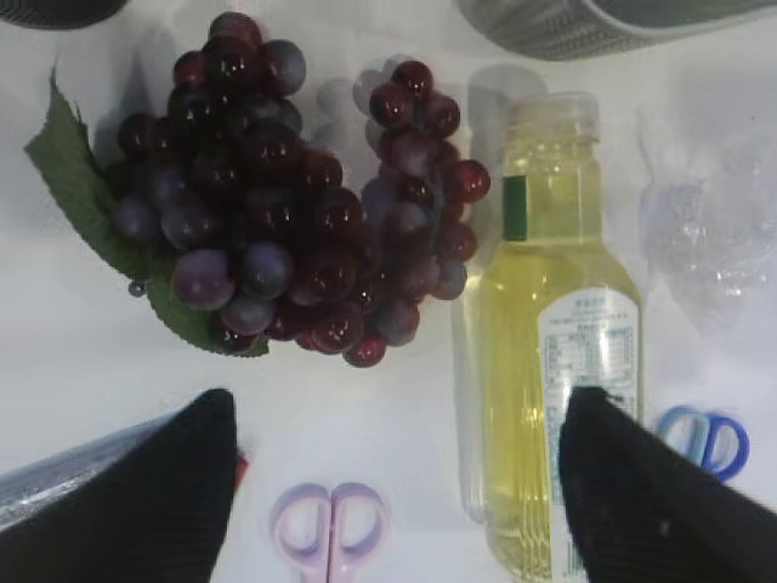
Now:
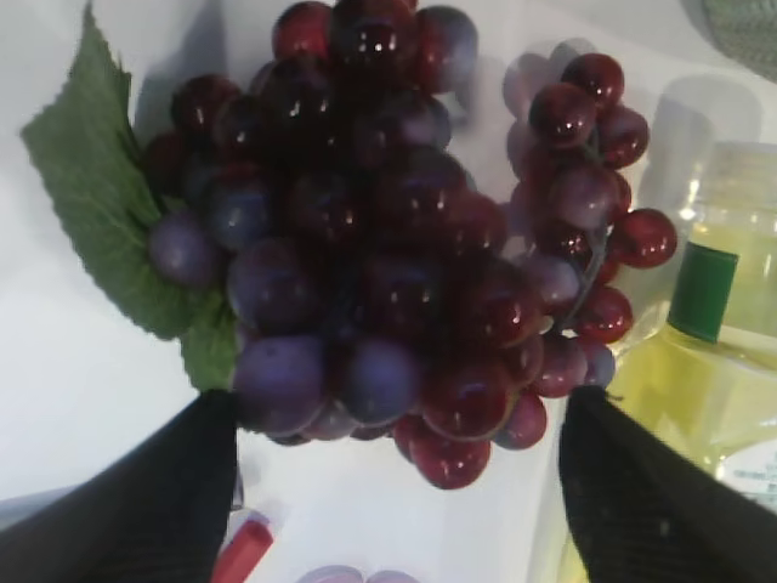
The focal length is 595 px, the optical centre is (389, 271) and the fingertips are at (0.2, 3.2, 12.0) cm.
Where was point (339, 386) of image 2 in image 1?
[240, 274]
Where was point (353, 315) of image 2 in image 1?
[246, 235]
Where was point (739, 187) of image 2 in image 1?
[523, 129]
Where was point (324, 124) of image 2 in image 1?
[211, 123]
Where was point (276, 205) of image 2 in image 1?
[187, 175]
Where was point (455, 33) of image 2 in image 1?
[284, 53]
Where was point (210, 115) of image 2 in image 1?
[143, 136]
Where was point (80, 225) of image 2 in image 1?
[69, 203]
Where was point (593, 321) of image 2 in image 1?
[446, 245]
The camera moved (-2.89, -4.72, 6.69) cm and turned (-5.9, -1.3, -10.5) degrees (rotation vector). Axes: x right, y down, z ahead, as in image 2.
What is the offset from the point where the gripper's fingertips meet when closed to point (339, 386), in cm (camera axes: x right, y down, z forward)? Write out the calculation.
Match in image 1: (240, 274)
Lens distortion: small
With the camera's turn undone = (240, 274) rotated by (5.9, 1.3, 10.5) degrees = (261, 187)
Shift in y = 187 - 386 = -199 px
Pixels from centre = 187 - 271 = -84 px
Depth = (focal length * move down - pixels from centre * move ahead) / shift = (595 * (-4.72) - (-84) * 6.69) / (-199) = (-2808.4 - (-561.96)) / (-199) = -2246.44 / (-199) = 11.3 cm
Right of the camera = (x - centre x) * depth / focal length = (339 - 389) * 11.3 / 595 = -0.9 cm
Down from the camera = (y - centre y) * depth / focal length = (386 - 271) * 11.3 / 595 = 2.2 cm
Offset = (right, down, depth) - fingertips = (-0.9, 2.2, 11.3) - (0.2, 3.2, 12.0) = (-1.1, -1.0, -0.7) cm
Between the fingers? maybe
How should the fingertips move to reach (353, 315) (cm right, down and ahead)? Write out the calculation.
Match in image 1: (246, 235)
Lens distortion: small
With the camera's turn undone = (246, 235) rotated by (5.9, 1.3, 10.5) degrees = (273, 149)
Shift in y = 149 - 315 = -166 px
Pixels from centre = 149 - 271 = -122 px
Depth = (focal length * move down - pixels from centre * move ahead) / shift = (595 * (-4.72) - (-122) * 6.69) / (-166) = (-2808.4 - (-816.18)) / (-166) = -1992.22 / (-166) = 12.0 cm
Right of the camera = (x - centre x) * depth / focal length = (353 - 389) * 12.0 / 595 = -0.7 cm
Down from the camera = (y - centre y) * depth / focal length = (315 - 271) * 12.0 / 595 = 0.9 cm
Offset = (right, down, depth) - fingertips = (-0.7, 0.9, 12.0) - (0.2, 3.2, 12.0) = (-0.9, -2.3, 0.0) cm
Between the fingers? no
